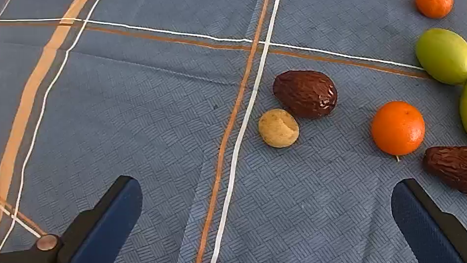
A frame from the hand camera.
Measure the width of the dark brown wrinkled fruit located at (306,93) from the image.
0.043 m
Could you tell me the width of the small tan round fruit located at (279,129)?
0.025 m
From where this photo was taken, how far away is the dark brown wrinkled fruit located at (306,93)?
0.194 m
